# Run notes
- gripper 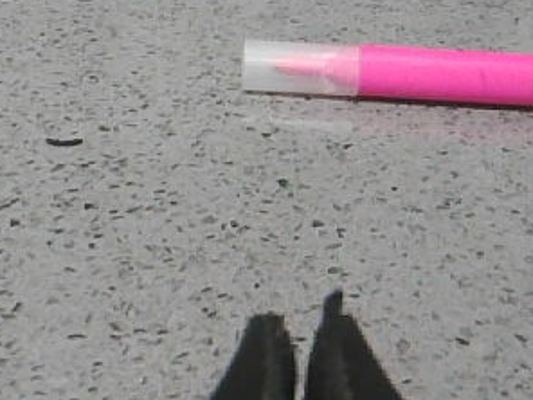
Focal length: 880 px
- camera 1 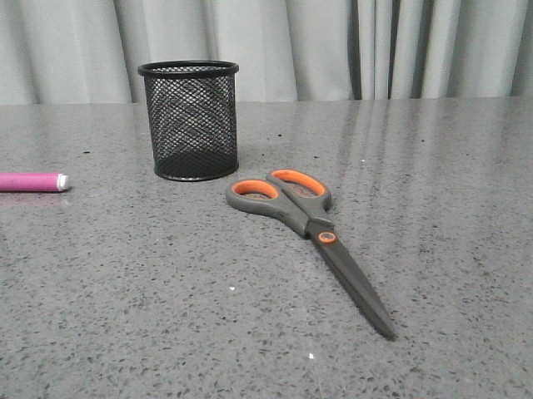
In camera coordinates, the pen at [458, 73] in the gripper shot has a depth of twenty-six centimetres.
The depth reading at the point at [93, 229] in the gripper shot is twenty-two centimetres.
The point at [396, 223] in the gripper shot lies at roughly twenty-two centimetres from the camera.
